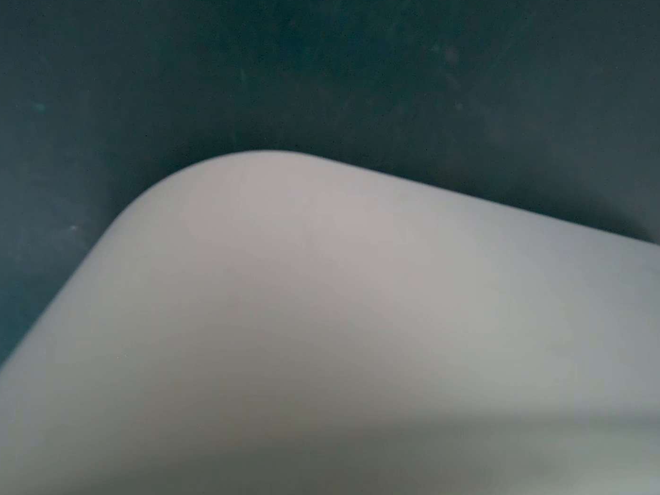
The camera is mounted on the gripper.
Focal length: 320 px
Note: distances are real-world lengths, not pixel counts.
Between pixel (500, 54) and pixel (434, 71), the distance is 1.6 cm.
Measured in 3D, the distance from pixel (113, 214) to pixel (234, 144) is 3.8 cm.
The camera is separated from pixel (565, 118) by 9.6 cm.
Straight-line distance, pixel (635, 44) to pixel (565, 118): 1.9 cm.
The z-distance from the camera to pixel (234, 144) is 7.7 cm.
